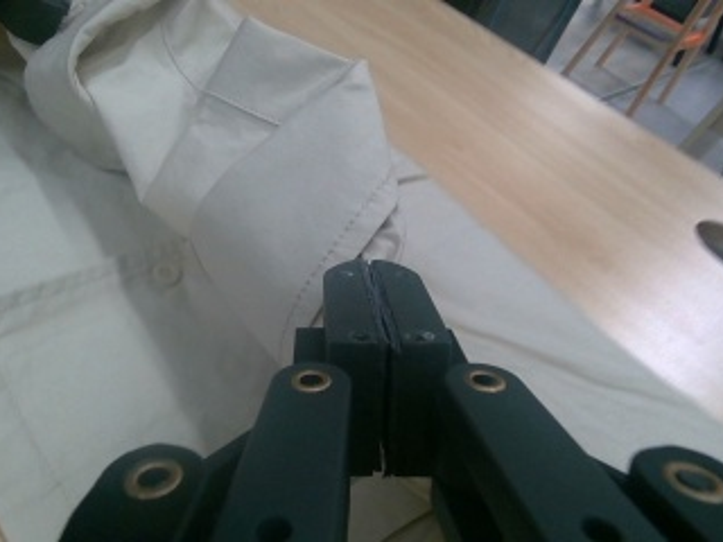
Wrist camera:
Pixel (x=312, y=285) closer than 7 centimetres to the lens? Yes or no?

no

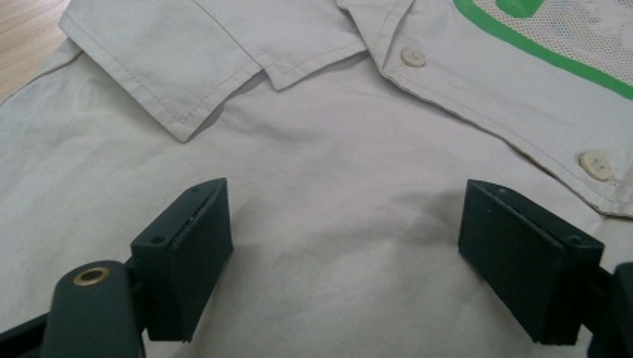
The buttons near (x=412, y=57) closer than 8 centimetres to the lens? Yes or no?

no

